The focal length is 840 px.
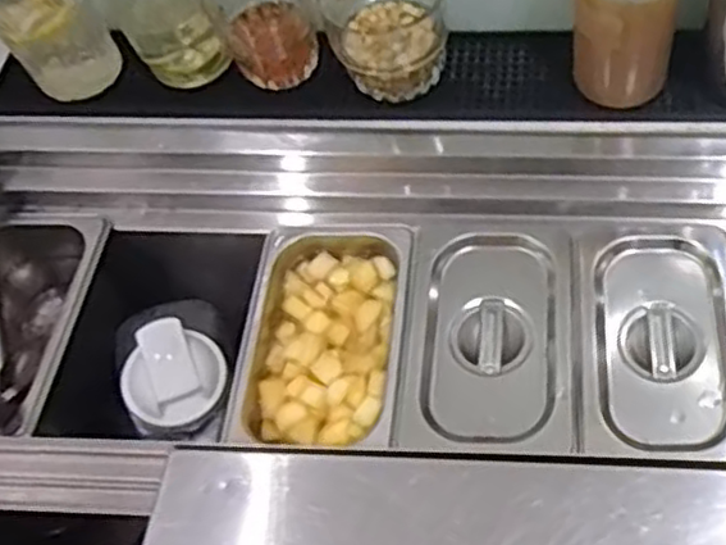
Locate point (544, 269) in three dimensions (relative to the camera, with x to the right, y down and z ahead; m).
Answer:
(0.121, -0.002, 0.547)

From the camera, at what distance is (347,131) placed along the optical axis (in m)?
0.618

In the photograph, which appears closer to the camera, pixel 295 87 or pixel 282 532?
pixel 282 532

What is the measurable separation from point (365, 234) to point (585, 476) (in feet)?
0.788

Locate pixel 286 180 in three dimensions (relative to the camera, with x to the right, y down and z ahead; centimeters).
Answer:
(-5.3, -6.8, 63.0)

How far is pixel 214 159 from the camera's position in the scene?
63.2cm

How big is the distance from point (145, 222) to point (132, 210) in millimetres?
14

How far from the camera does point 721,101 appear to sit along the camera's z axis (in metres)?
0.540

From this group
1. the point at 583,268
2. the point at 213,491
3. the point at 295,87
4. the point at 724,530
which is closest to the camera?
the point at 724,530

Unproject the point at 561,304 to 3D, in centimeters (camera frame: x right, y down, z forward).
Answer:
(13.0, 2.1, 53.9)

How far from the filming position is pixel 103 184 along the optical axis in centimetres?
64.2

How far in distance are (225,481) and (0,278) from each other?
0.289 metres

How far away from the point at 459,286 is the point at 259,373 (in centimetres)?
14.0

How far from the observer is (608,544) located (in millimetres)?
432

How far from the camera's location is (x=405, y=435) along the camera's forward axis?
0.515 meters

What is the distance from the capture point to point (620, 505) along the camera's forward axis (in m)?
0.438

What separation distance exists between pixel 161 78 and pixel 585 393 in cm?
37.1

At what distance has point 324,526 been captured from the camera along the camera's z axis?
18.25 inches

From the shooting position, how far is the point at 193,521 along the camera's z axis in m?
0.474

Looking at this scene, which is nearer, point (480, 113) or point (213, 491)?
point (213, 491)

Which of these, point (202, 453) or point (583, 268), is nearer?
point (202, 453)

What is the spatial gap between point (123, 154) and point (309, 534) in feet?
1.024

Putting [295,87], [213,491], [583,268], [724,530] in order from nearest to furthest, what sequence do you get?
[724,530] → [213,491] → [583,268] → [295,87]
